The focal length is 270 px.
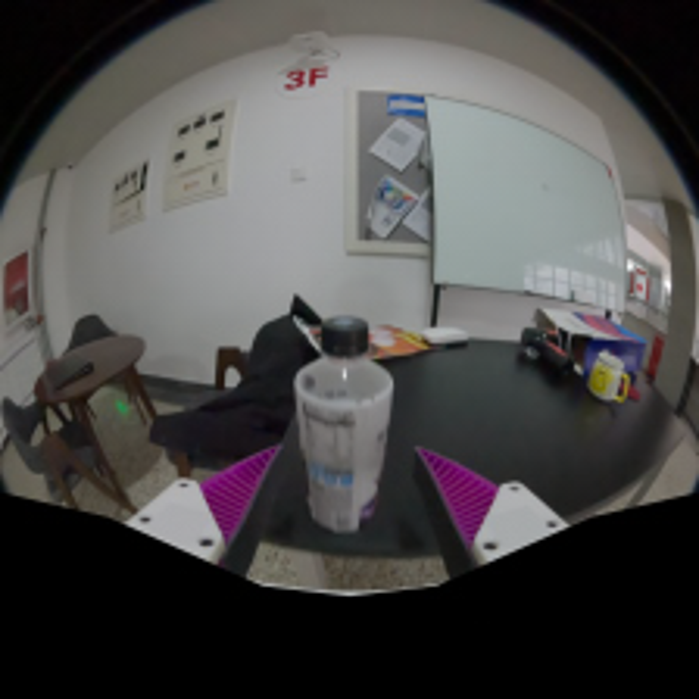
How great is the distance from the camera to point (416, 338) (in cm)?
69.8

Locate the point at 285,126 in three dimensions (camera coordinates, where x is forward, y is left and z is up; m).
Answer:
(1.124, 0.367, 1.267)

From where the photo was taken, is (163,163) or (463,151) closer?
(463,151)

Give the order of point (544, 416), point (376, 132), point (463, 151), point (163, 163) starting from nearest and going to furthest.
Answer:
point (544, 416), point (463, 151), point (376, 132), point (163, 163)

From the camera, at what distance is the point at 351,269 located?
1.414 metres

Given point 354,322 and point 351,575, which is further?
point 351,575

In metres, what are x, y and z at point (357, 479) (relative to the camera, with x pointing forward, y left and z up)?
(0.181, -0.005, -0.094)

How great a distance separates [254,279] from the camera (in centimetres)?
148.6

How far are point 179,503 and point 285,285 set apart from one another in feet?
4.914

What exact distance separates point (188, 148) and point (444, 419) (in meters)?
2.036

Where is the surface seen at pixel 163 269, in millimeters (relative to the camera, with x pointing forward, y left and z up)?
(1512, 1294, 547)

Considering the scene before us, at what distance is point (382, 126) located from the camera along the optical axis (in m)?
1.075

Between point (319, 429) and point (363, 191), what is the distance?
53.94 inches

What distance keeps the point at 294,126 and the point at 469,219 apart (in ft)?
3.632

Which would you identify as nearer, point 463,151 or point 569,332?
point 569,332

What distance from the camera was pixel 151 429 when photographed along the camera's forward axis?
0.583 metres

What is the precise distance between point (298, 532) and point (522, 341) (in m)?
0.712

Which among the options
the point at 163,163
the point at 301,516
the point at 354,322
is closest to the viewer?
the point at 354,322

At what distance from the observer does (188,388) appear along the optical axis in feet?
5.953

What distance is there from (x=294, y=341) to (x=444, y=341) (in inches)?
16.35

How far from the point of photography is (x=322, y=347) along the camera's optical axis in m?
0.170

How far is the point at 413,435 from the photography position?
1.155 ft

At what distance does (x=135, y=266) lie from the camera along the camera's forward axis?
1524 mm
